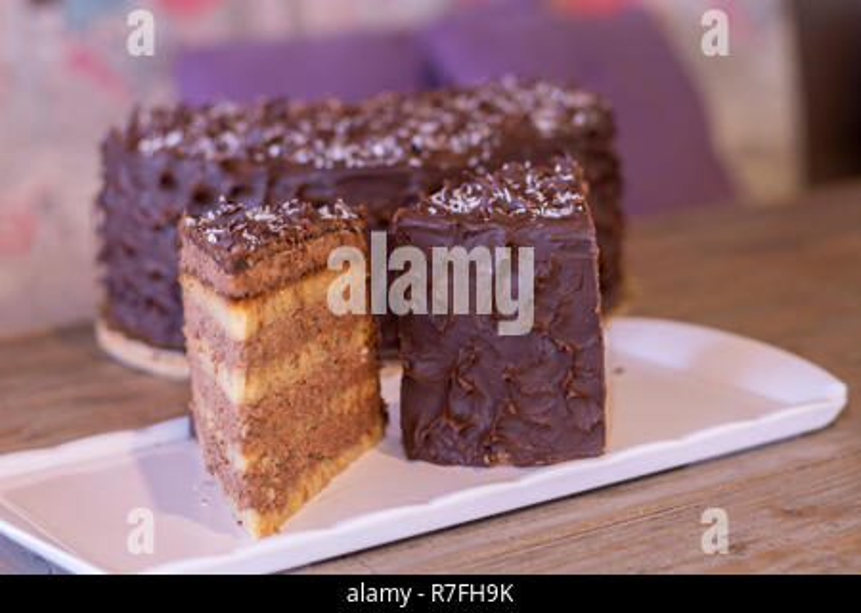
Operator: Which of these is bigger in the real scene: the round chocolate cake at pixel (x=328, y=171) or the layered cake slice at pixel (x=276, y=355)?
Robot: The round chocolate cake
Operator: Please work out how wide the layered cake slice at pixel (x=276, y=355) is.
Robot: Around 7.0 cm
Operator: Compare the layered cake slice at pixel (x=276, y=355) with the round chocolate cake at pixel (x=328, y=171): which one is closer to the camera?
Robot: The layered cake slice
Operator: Compute the norm of the vector from the layered cake slice at pixel (x=276, y=355) to the round chocolate cake at pixel (x=328, y=171).
Robot: Around 15.2 cm
